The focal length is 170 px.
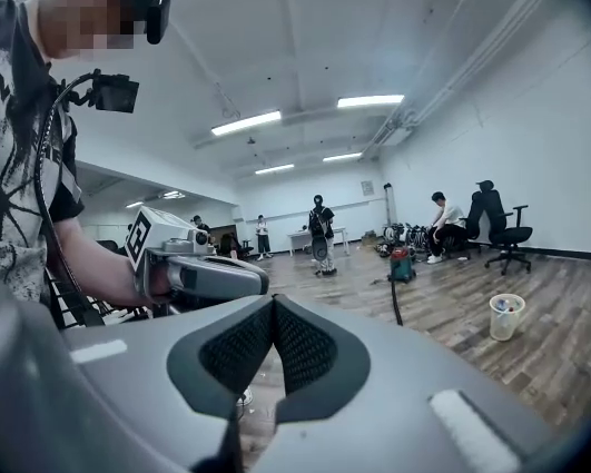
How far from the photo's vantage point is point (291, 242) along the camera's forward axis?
619.6 cm

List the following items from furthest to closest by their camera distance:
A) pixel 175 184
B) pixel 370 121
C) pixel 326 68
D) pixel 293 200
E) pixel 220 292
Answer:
pixel 293 200 > pixel 370 121 > pixel 175 184 > pixel 326 68 > pixel 220 292

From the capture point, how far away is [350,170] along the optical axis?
5.96m

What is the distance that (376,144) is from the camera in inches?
168.85

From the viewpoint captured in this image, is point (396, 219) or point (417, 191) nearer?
point (417, 191)

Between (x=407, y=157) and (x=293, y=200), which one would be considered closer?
(x=407, y=157)

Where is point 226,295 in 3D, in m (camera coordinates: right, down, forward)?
(-0.062, 0.055, 0.144)

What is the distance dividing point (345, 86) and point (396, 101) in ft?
3.82

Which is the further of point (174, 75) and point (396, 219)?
point (396, 219)

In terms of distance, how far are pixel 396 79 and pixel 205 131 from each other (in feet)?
14.96

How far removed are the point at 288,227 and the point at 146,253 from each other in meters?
6.09

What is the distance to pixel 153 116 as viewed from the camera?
2104mm

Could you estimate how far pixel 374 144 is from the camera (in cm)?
432.7

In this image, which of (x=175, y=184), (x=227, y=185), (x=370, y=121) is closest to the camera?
(x=175, y=184)

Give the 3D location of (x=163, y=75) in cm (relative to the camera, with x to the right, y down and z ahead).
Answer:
(-206.5, -253.6, 144.4)

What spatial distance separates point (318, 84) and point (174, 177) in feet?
11.98

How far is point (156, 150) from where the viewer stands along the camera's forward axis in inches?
94.82

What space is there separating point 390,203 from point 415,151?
220.8 centimetres

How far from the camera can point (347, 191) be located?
19.852ft

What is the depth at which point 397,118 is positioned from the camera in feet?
10.71

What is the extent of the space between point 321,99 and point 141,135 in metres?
3.81

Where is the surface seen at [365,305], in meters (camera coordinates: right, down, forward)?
(0.827, 0.817, 1.895)

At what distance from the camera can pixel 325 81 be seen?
252.0 centimetres
